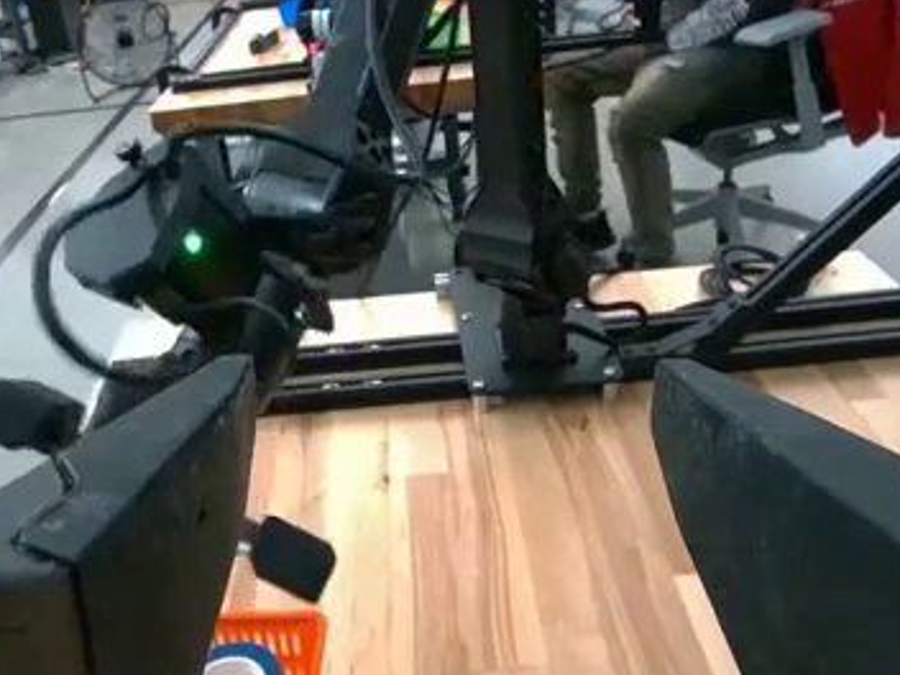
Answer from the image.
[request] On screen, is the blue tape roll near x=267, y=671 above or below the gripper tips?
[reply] The blue tape roll near x=267, y=671 appears below the gripper tips in the image.
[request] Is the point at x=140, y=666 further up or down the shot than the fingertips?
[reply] In the shot, the point at x=140, y=666 appears further down.
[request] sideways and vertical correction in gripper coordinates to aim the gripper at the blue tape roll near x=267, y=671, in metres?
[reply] Move 0.069 m left and 0.273 m down.
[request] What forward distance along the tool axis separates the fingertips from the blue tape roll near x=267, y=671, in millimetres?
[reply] Around 220 mm to go.
